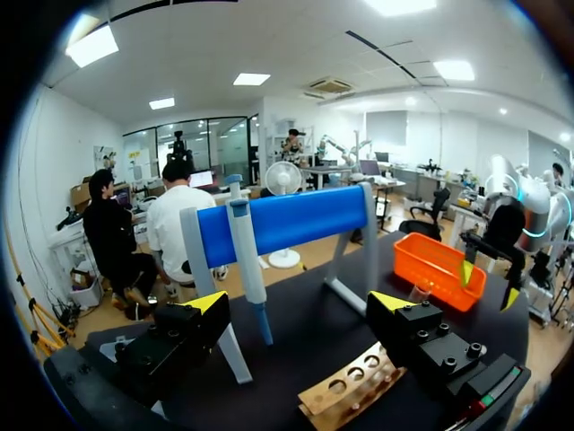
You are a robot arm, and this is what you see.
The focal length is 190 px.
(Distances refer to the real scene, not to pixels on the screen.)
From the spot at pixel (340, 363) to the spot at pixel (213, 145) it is 594 cm.
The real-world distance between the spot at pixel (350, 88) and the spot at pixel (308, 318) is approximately 442 cm.
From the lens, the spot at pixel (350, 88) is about 325 cm away.
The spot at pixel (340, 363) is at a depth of 27 cm.
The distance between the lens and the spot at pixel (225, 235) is 21 cm.
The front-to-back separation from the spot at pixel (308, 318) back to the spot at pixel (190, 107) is 343 cm.
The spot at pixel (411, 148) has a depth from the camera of 440 cm.
